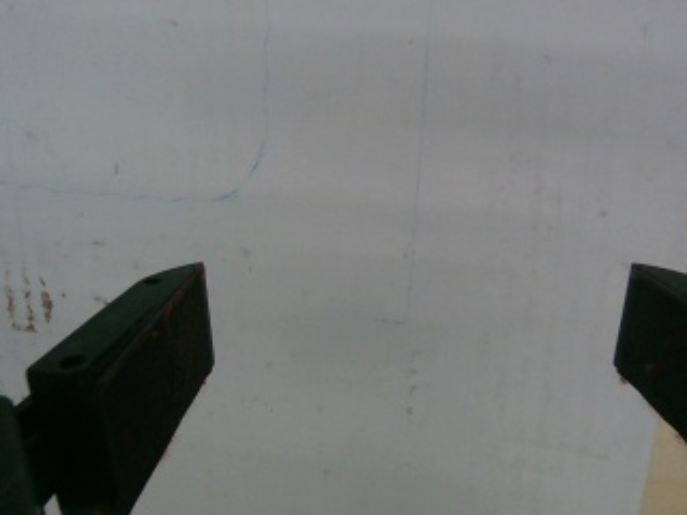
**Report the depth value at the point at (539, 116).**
About 0.199 metres.

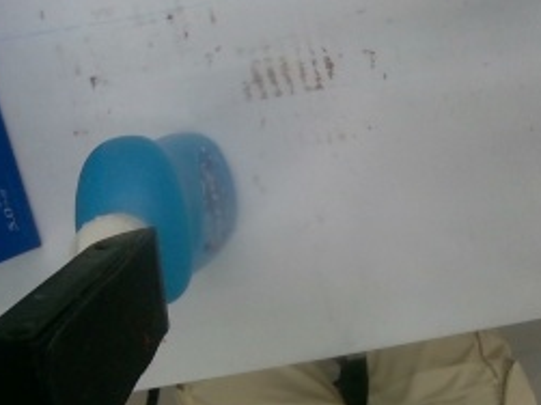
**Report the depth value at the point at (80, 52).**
About 0.371 metres.

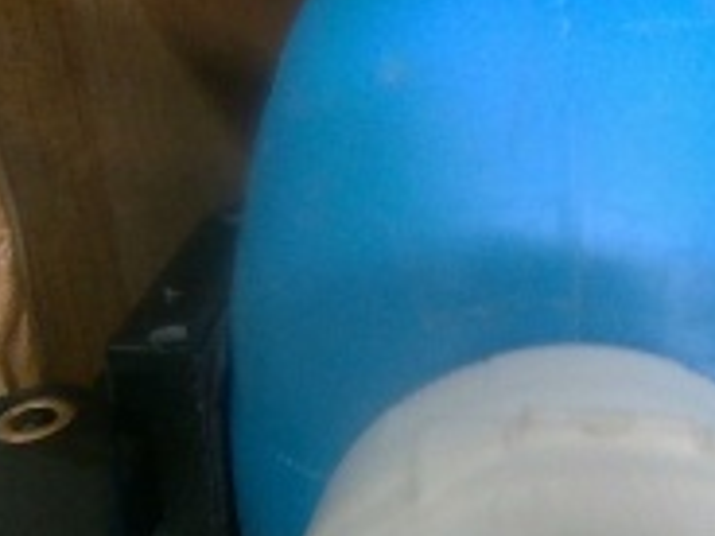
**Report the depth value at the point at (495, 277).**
About 0.069 metres.

